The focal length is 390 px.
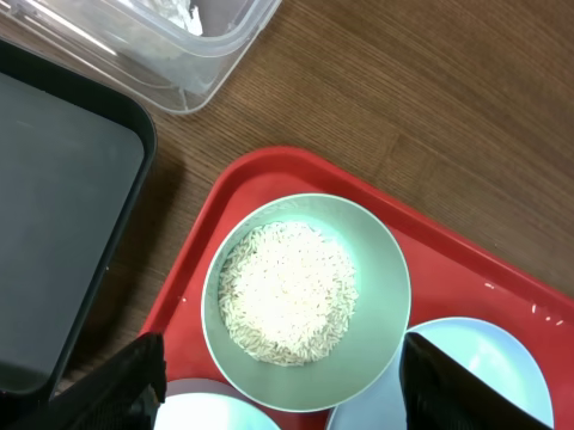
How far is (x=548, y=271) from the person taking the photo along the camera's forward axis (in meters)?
0.316

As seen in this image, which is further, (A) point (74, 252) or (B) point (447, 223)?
(B) point (447, 223)

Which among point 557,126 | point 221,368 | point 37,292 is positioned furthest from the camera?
point 557,126

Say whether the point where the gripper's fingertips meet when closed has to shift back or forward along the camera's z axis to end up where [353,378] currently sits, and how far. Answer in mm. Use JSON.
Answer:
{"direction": "forward", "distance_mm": 133}

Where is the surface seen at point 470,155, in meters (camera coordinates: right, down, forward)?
(0.141, -0.045, 0.297)

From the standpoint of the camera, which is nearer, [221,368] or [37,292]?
[221,368]

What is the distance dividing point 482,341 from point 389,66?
213 mm

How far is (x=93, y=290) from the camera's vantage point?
0.217 m

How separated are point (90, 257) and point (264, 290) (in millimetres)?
105

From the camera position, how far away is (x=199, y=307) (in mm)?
243

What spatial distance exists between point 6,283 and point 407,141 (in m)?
0.270

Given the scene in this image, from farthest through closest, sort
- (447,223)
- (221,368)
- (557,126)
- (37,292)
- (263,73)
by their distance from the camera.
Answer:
(557,126) > (447,223) > (263,73) > (37,292) > (221,368)

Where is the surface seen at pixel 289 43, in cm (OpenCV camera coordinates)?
(0.2, -11.5, 26.0)

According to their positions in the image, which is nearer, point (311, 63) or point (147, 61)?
point (147, 61)

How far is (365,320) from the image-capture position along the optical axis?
24.8cm

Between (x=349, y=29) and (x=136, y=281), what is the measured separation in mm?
221

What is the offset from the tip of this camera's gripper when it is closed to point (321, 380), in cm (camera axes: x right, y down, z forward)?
(2.2, 6.6, 13.8)

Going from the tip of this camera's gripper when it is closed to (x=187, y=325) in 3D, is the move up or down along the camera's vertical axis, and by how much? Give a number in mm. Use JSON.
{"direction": "down", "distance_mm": 35}

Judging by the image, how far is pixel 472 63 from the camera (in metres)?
0.297

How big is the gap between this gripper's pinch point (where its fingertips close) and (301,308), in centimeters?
15.0

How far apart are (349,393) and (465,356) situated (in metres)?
0.121

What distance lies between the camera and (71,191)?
22.3 cm

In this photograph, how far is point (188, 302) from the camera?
241mm

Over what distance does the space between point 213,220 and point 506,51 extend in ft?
0.867

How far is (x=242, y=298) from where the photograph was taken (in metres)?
0.237

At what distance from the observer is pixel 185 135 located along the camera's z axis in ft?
0.795

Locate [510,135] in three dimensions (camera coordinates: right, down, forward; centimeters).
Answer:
(17.7, -6.3, 30.6)
